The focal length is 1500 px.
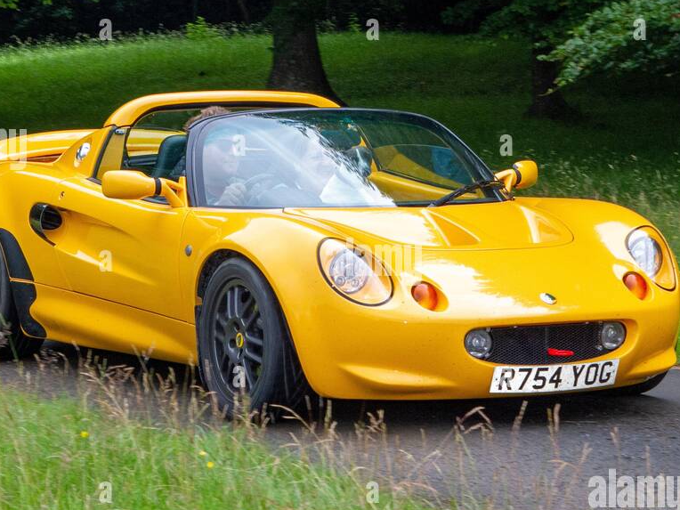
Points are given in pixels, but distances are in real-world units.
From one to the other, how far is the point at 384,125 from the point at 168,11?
48261mm

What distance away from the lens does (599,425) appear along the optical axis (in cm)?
673

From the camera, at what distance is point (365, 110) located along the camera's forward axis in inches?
315

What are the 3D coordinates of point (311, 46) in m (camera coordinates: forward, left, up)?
(26.35, 0.50, 3.63)

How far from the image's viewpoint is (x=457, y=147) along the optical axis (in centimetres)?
813

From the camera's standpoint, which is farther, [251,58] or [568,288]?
[251,58]

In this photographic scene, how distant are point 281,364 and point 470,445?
87 cm

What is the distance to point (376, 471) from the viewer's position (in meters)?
5.49

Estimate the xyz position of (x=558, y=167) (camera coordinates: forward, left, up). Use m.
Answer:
(18.22, -2.65, 1.06)

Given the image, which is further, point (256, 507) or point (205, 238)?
point (205, 238)

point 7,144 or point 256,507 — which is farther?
point 7,144

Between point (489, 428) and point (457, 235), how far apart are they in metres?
0.93

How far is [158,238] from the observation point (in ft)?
24.0

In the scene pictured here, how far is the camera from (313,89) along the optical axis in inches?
1019

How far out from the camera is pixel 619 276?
6.77m

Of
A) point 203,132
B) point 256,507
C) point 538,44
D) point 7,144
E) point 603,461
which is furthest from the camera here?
point 538,44

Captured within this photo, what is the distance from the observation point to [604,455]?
20.2ft

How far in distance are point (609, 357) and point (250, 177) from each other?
1.98 m

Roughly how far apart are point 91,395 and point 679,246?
5352 millimetres

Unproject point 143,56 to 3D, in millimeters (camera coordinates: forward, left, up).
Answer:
(42462, 5501, 5562)

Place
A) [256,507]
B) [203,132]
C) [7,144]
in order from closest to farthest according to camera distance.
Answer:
[256,507] < [203,132] < [7,144]

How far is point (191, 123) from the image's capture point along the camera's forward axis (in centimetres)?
777

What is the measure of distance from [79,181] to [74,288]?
60 cm
